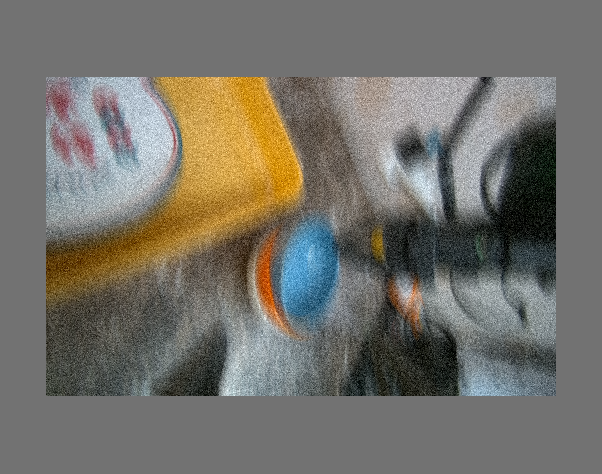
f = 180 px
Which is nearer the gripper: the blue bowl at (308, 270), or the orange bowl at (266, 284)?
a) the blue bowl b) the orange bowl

b

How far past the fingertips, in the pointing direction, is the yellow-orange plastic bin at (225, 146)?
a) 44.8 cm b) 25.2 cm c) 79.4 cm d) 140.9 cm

b

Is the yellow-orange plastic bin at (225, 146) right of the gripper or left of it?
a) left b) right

a

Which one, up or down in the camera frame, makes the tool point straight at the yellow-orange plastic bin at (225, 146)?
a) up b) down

a

